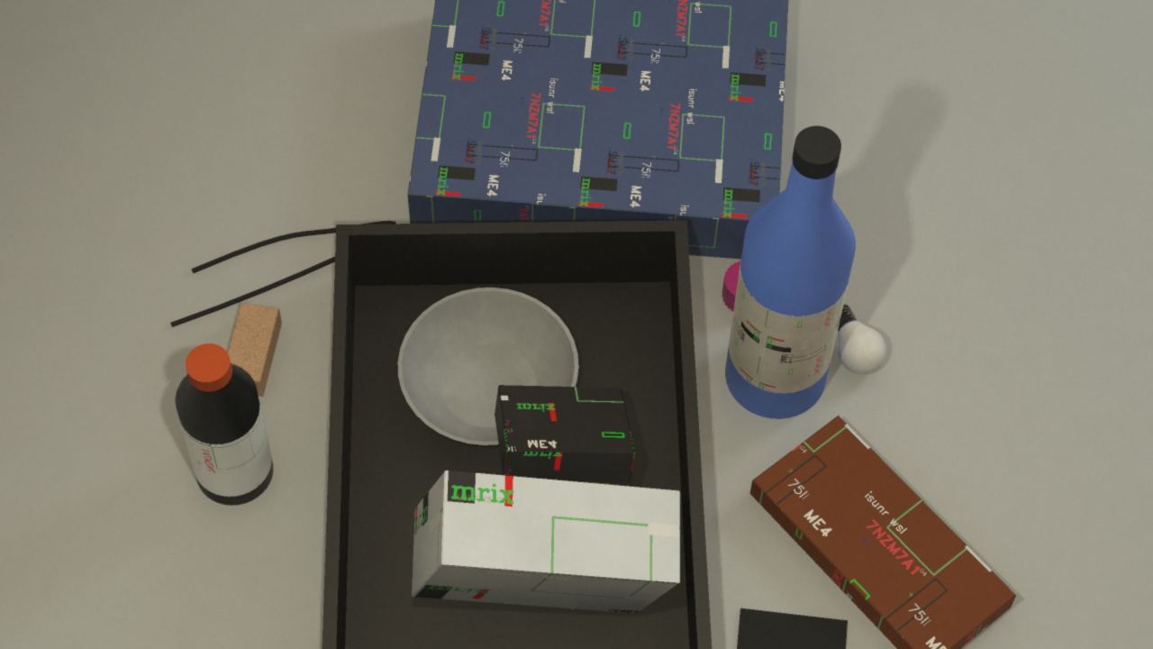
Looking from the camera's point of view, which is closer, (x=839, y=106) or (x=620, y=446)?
(x=620, y=446)

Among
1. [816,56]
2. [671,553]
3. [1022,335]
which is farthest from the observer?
[816,56]

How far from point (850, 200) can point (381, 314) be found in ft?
1.247

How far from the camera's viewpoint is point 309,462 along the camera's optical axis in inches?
66.27

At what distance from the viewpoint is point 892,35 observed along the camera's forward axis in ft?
6.201

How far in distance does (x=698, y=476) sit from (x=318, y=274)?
359 millimetres

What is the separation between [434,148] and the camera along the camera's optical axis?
5.765 feet

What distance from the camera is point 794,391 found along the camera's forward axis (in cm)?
167.3

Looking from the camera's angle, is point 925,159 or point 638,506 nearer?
point 638,506

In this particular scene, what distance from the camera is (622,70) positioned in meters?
1.797

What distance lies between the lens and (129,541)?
1.649 metres

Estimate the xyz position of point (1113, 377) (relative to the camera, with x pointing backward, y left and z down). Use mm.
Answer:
(-1730, -405, 40)

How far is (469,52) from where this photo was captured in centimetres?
180.4

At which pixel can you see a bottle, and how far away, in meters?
(792, 287), 1.547 meters

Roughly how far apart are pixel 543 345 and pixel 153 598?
1.114 feet

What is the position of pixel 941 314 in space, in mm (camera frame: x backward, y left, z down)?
(-1756, -279, -8)

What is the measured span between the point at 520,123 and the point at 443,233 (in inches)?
5.02

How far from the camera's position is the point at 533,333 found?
1720 mm
